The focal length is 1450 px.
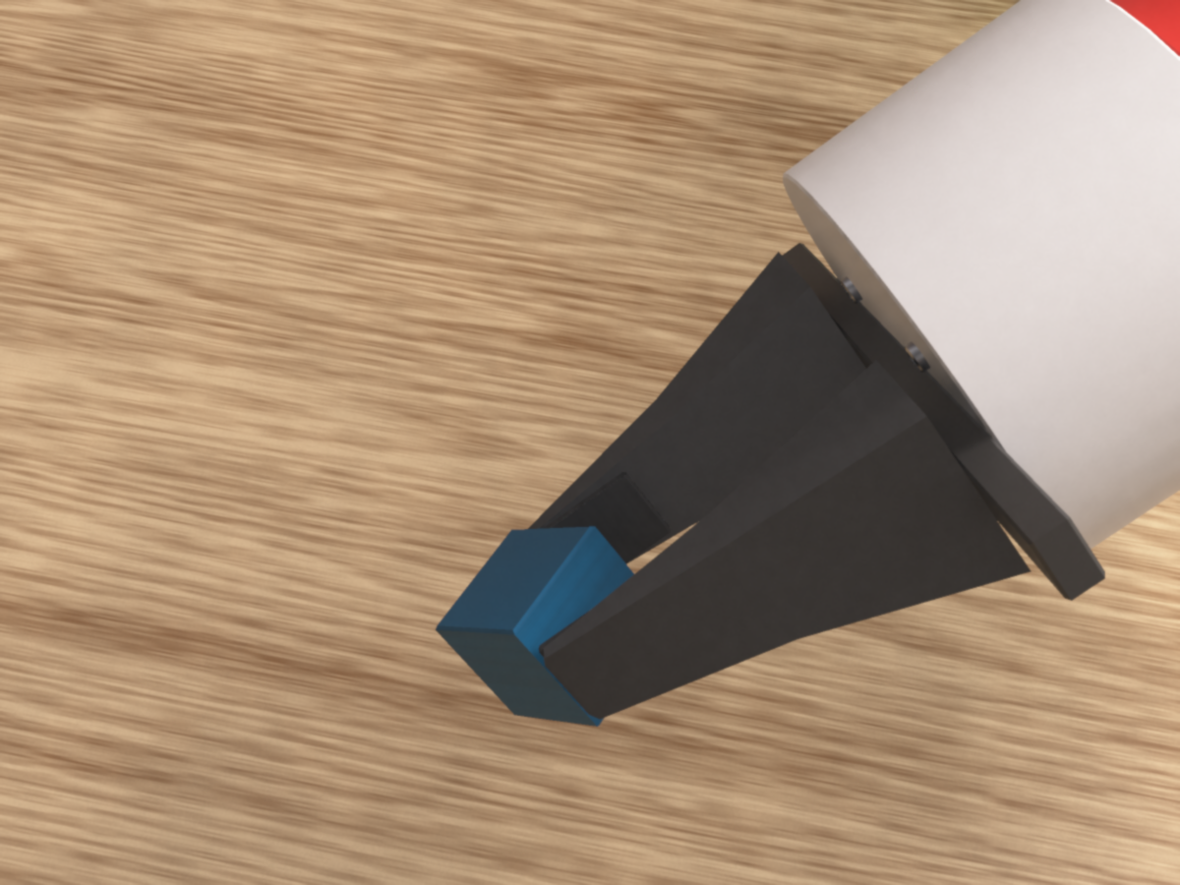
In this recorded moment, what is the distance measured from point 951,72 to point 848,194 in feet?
0.086

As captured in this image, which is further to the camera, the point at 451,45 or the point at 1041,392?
the point at 451,45

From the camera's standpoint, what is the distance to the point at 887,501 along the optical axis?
8.03 inches

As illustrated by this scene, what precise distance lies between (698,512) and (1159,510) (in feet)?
0.923

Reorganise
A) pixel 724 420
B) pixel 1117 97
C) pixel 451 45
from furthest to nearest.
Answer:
1. pixel 451 45
2. pixel 724 420
3. pixel 1117 97

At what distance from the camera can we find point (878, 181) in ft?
0.688

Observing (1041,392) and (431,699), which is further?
(431,699)

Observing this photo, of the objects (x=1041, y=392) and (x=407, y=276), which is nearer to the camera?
(x=1041, y=392)

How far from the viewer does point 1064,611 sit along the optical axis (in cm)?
46.6

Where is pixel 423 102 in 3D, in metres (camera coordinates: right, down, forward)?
(-0.066, -0.134, 0.571)

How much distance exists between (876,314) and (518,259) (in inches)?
11.90

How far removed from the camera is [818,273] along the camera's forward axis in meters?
0.277

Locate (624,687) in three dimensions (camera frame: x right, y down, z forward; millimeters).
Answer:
(5, 39, 227)

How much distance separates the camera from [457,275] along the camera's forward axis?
527 mm

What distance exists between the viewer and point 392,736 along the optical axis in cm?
43.6

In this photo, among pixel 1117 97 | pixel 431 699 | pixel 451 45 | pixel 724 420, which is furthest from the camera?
pixel 451 45

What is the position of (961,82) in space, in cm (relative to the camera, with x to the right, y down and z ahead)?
(5.5, -5.3, 21.4)

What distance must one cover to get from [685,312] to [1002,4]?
0.216 meters

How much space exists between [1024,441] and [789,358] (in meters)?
0.061

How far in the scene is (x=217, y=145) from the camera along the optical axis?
55.6 cm

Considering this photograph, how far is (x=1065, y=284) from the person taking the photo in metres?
0.197

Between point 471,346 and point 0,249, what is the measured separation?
0.580ft

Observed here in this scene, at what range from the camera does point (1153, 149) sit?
0.640 feet
